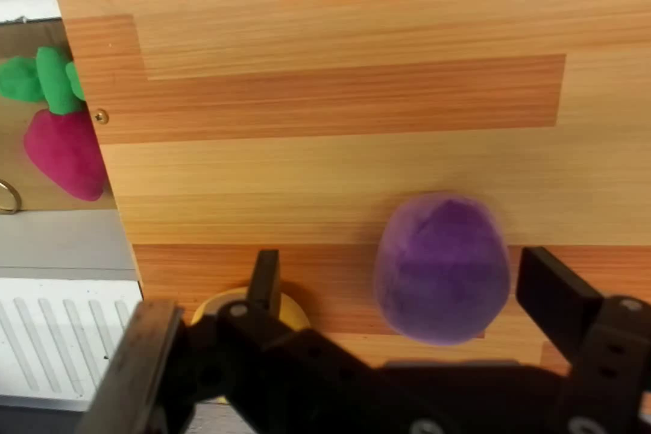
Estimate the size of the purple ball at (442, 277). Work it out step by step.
Real size: about 6.9 cm
Edge pixels: (442, 193), (442, 344)
Apparent size = 344 - 193 = 151 px
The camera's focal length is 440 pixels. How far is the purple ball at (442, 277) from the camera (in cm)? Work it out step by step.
Distance = focal length * real size / apparent size = 440 * 6.9 / 151 = 20.1 cm
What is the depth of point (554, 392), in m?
0.089
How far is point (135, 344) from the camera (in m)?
0.099
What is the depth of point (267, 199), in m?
0.236
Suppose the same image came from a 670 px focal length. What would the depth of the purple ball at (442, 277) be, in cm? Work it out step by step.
Distance = focal length * real size / apparent size = 670 * 6.9 / 151 = 30.6 cm
